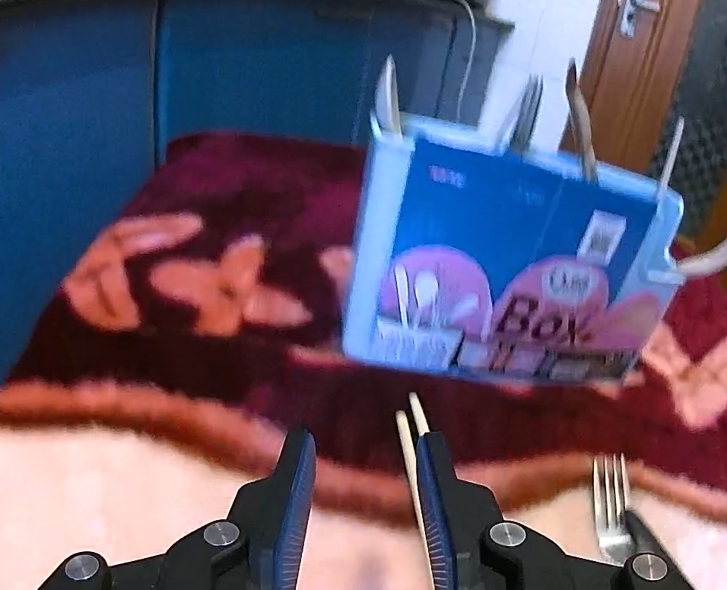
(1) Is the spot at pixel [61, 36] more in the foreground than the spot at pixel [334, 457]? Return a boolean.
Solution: false
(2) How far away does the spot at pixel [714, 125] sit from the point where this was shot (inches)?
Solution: 42.5 in
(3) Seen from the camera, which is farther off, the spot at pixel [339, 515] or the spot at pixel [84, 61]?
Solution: the spot at pixel [84, 61]
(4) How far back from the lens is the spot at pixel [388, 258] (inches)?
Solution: 8.4 in
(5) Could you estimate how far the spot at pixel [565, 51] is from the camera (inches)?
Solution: 49.7 in
